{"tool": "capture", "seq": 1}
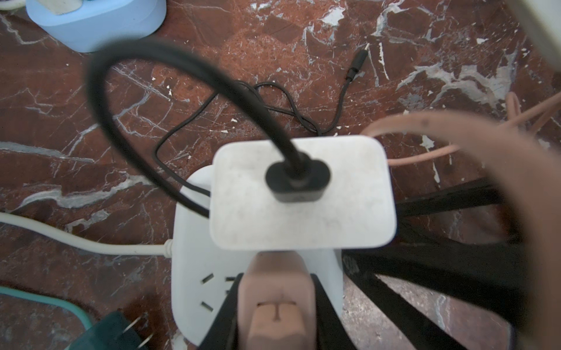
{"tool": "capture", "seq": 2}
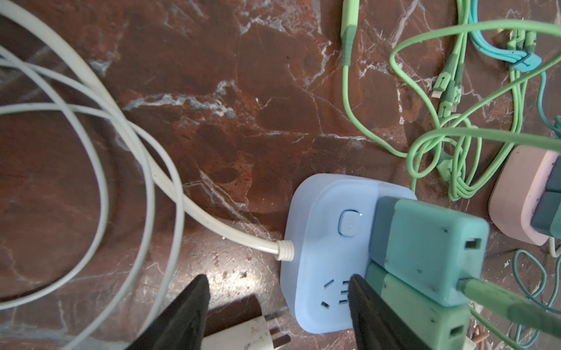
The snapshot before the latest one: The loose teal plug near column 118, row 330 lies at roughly 12.5 cm from the camera.
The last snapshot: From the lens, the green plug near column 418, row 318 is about 10.1 cm away.
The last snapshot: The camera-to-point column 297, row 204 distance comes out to 12.8 cm.
